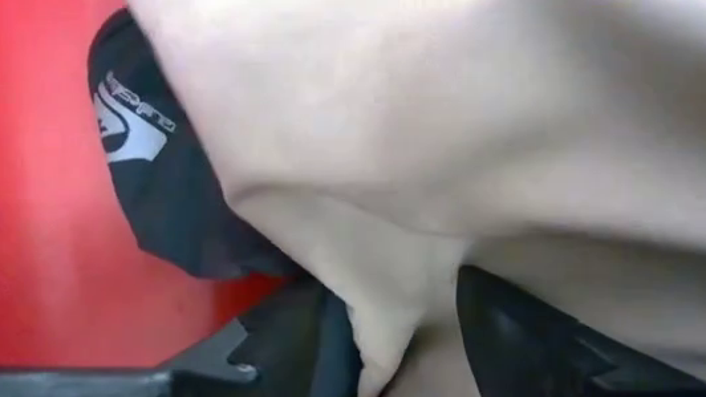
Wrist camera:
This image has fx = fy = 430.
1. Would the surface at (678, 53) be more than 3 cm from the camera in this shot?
yes
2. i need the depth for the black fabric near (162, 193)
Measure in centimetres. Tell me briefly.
Somewhere near 11.0 cm.
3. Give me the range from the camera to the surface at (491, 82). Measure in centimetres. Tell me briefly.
7.0 cm, roughly.
